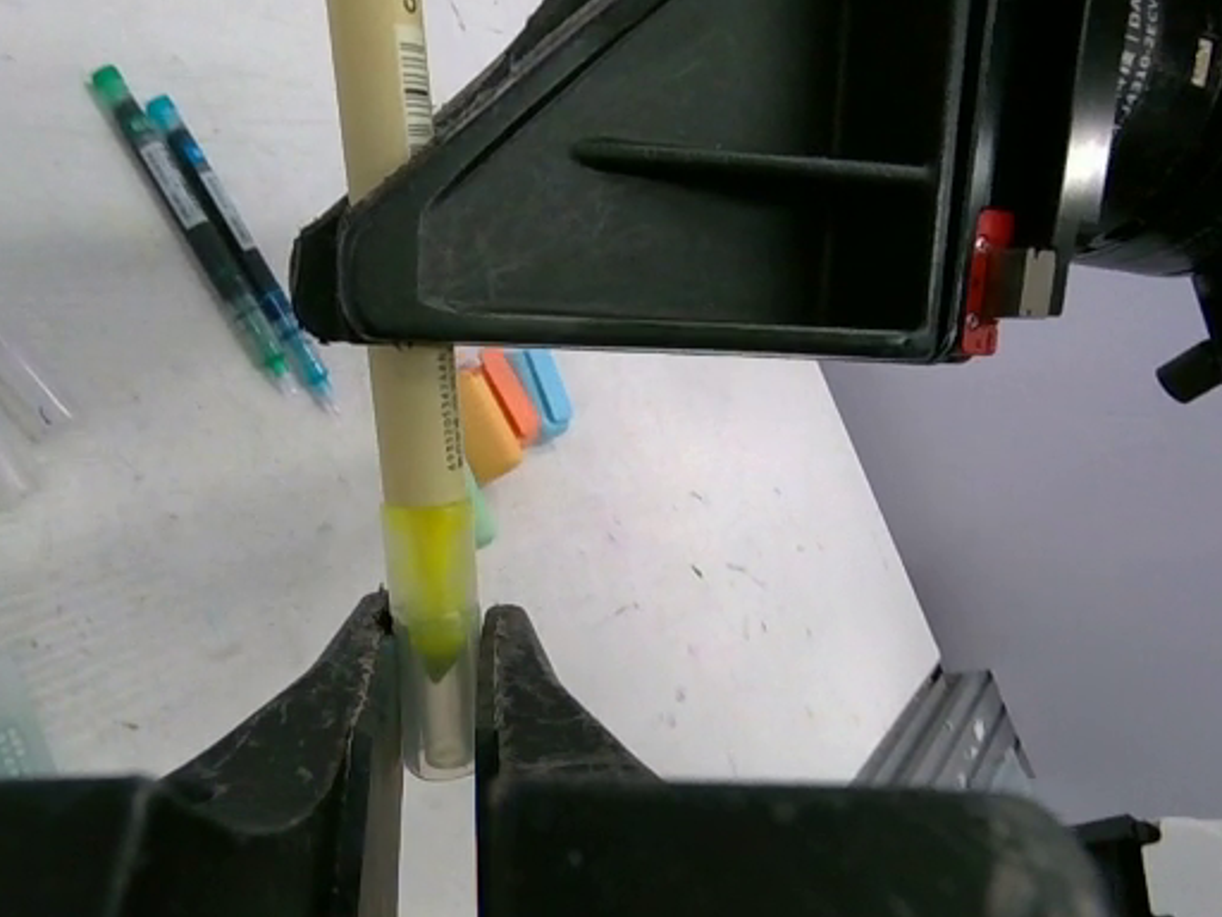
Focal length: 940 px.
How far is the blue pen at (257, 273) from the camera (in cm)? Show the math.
Physical size: about 12.1 cm
Edges: (157, 99), (335, 410)
Size in the image = sqrt((335 - 157)^2 + (410 - 99)^2) = 358 px
Depth = focal length * physical size / size in the image = 940 * 12.1 / 358 = 31.8 cm
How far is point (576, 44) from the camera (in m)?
0.11
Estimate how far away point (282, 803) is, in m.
0.07
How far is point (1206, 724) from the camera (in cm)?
65.0
